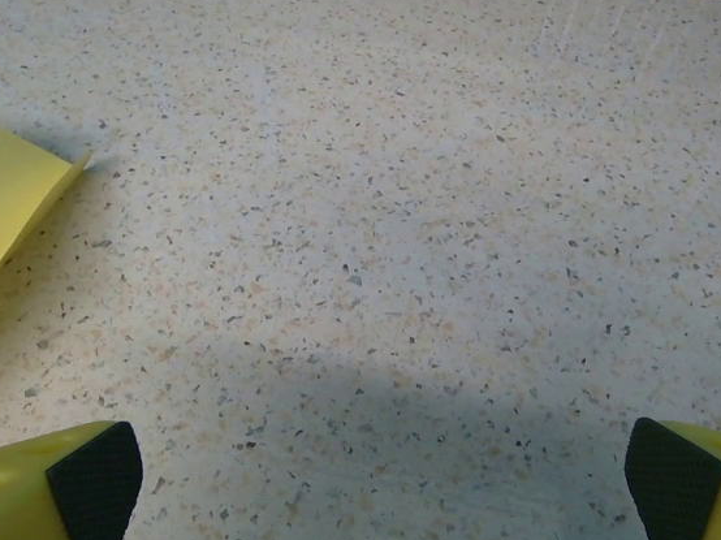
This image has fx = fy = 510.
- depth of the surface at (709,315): 187 mm
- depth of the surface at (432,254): 201 mm
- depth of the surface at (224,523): 146 mm
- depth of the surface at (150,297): 188 mm
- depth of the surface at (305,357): 176 mm
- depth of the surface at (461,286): 193 mm
